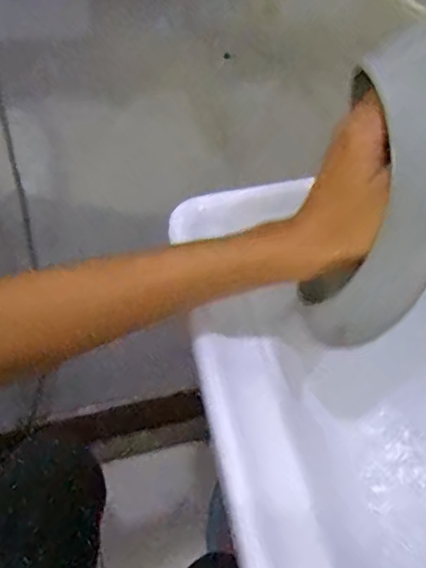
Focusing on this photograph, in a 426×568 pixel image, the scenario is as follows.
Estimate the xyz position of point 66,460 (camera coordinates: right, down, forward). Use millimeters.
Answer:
(-168, 201, 699)

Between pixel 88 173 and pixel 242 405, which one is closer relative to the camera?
pixel 242 405

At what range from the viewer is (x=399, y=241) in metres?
0.331

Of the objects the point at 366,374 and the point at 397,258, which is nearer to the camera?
the point at 397,258

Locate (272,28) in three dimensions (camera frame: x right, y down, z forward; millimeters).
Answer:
(62, -264, 578)

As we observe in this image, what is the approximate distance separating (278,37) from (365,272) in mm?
348

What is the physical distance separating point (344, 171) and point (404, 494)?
0.268 m

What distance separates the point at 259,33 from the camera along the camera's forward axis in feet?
1.912

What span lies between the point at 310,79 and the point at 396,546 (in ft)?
1.483

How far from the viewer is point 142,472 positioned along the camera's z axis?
1081 mm

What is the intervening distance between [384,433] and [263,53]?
1.287 feet

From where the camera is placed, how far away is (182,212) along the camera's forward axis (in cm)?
45.6

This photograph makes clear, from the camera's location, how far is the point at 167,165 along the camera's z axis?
0.702 m

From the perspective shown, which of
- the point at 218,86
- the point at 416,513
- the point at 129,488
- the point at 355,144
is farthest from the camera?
the point at 129,488

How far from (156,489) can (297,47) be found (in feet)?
2.611

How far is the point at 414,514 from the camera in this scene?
1.499 ft

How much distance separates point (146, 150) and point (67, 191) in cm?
10.6

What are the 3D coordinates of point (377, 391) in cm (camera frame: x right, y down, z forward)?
(13.8, 8.8, 50.6)

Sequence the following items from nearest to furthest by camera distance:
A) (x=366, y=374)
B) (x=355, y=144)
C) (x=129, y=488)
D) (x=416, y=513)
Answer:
1. (x=355, y=144)
2. (x=416, y=513)
3. (x=366, y=374)
4. (x=129, y=488)

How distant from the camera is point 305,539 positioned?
0.348m

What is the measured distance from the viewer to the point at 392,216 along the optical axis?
1.071 feet

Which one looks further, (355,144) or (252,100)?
(252,100)

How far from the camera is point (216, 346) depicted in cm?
38.9
